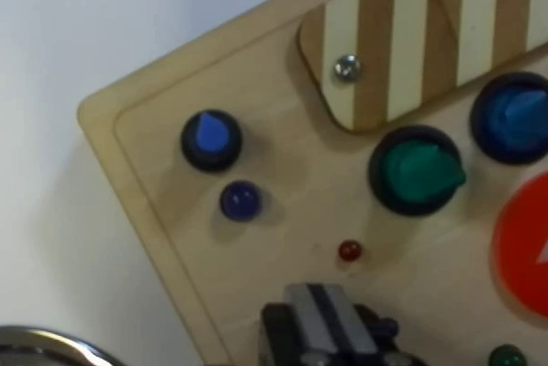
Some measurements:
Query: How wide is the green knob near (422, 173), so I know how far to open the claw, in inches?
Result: 0.6 in
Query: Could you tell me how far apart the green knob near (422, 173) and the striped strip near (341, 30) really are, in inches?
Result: 1.5 in
